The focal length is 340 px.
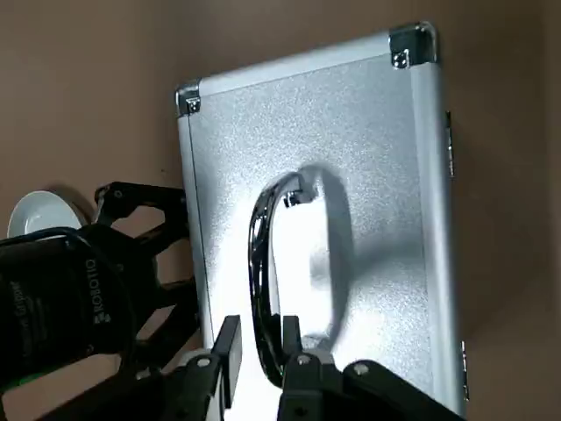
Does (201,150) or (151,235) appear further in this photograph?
(151,235)

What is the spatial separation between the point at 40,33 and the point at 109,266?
0.475 metres

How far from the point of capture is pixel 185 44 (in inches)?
15.57

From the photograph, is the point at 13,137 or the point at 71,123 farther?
the point at 13,137

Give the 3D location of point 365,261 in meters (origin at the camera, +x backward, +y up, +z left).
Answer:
(-0.183, -0.027, -0.045)

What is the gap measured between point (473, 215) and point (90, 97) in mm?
488

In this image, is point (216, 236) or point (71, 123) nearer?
point (216, 236)

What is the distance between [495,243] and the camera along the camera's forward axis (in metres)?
0.292

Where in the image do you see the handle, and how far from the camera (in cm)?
(263, 262), 14.9 cm

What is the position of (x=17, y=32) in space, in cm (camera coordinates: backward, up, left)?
(-50.6, 26.9, 39.4)

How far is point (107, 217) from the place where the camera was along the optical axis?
0.722 ft

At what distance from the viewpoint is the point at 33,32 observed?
0.493 meters

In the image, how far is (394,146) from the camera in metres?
0.172

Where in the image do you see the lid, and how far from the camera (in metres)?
(311, 210), 0.192 metres

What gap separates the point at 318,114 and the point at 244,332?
0.140m

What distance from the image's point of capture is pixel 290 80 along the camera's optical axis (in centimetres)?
18.8

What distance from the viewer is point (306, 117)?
0.614 feet

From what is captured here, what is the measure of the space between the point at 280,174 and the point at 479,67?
8.52 inches

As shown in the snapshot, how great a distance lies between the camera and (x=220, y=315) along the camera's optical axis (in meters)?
0.220
